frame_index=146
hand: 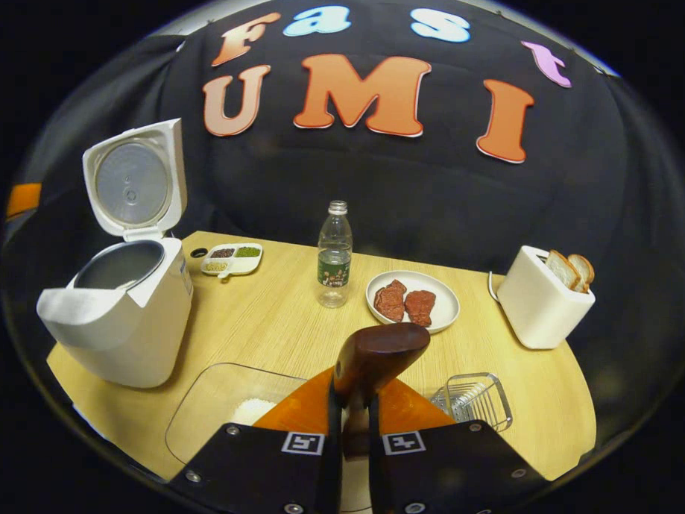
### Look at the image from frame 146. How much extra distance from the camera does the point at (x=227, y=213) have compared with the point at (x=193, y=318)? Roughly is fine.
43 centimetres

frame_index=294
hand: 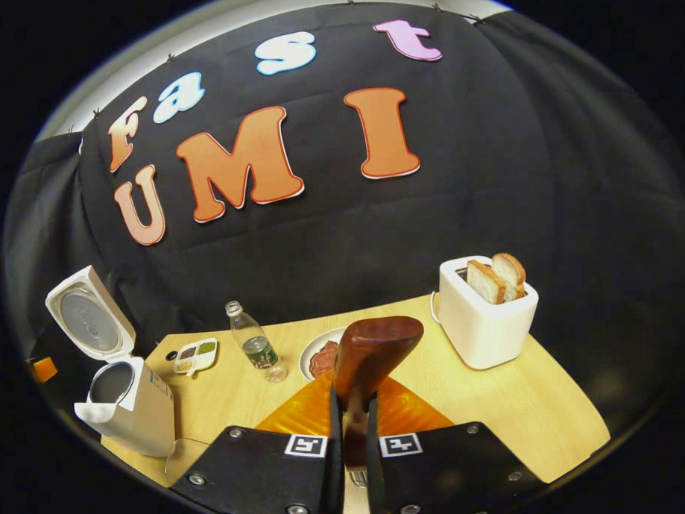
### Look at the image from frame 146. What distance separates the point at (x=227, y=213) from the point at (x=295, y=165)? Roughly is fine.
35 centimetres

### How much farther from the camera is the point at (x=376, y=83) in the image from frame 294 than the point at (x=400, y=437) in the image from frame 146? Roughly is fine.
42 centimetres

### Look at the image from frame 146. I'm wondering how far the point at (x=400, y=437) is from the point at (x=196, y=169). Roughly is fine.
103 centimetres

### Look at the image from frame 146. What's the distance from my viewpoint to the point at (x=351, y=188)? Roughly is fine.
66 centimetres

